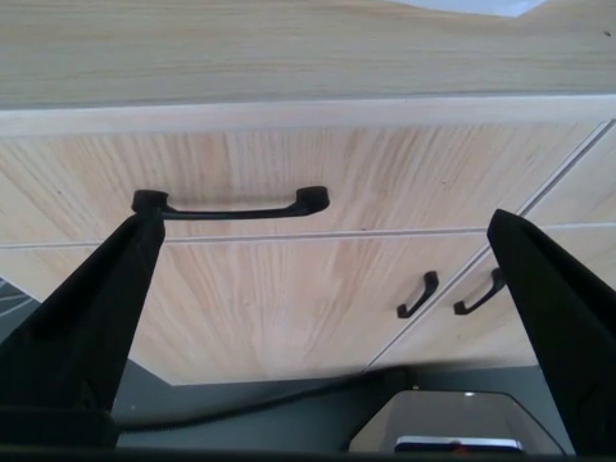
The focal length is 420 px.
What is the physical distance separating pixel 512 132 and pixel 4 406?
256 mm

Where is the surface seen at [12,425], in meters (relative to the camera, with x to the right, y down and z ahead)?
(-0.045, 0.029, 0.063)

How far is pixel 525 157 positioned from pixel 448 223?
8.5 cm

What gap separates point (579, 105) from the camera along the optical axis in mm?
228

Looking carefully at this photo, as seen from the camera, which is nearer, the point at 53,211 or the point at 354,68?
the point at 354,68

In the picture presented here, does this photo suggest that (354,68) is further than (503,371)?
No

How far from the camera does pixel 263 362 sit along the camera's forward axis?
2.475 ft

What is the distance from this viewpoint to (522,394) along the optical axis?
3.333 ft

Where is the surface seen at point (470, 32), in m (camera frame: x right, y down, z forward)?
(0.089, -0.108, 0.235)

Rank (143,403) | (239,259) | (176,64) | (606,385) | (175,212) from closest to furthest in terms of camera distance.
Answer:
(606,385)
(176,64)
(175,212)
(239,259)
(143,403)

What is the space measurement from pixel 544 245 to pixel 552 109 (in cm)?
15.2

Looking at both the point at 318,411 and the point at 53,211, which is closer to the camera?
the point at 53,211

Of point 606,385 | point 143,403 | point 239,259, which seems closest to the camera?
point 606,385

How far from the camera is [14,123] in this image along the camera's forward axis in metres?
0.209

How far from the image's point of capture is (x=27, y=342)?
0.257 feet

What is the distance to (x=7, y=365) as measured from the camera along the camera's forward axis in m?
0.074

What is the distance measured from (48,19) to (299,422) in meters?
0.885

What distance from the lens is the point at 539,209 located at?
1.073 ft

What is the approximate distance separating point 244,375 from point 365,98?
754 mm

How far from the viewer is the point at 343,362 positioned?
0.806 meters

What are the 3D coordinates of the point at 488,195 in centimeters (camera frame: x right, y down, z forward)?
(12.7, -2.5, 30.2)

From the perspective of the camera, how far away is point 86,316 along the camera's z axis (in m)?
0.089

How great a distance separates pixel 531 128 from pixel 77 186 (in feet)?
0.885
